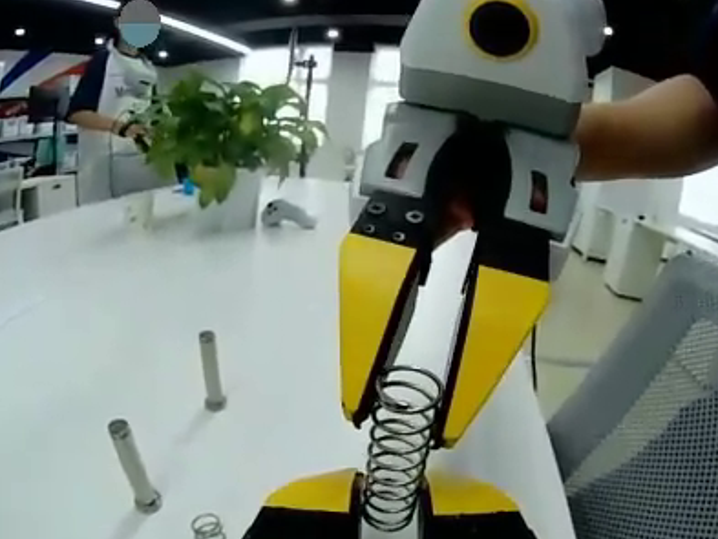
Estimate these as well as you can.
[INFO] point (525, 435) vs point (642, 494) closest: Point (642, 494).
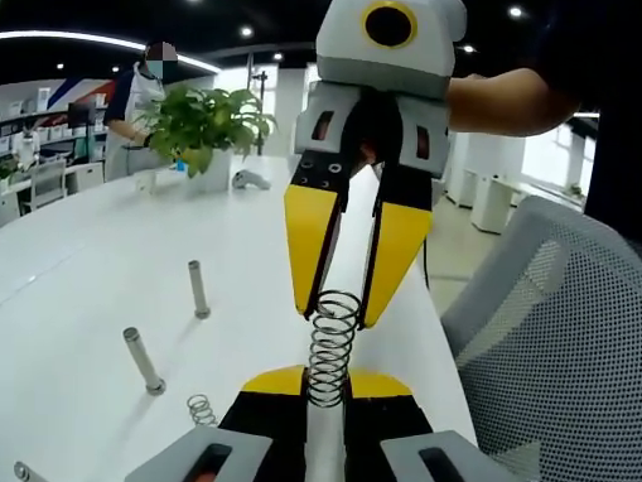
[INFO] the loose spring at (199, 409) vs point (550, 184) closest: The loose spring at (199, 409).
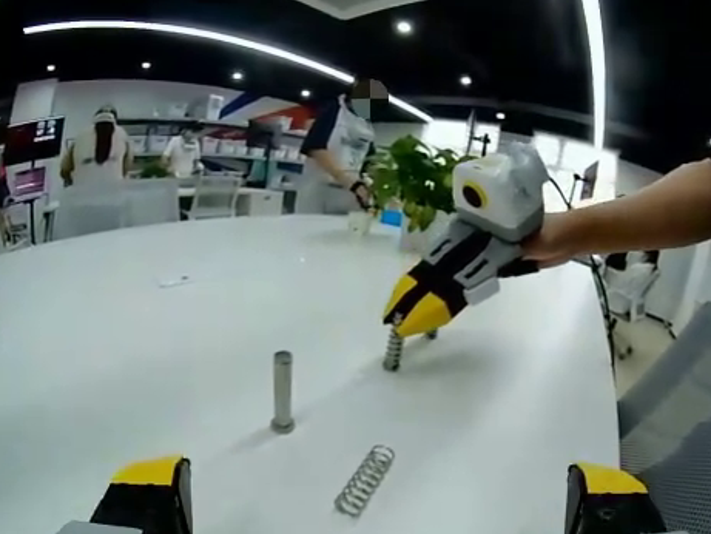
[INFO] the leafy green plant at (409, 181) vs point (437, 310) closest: Point (437, 310).
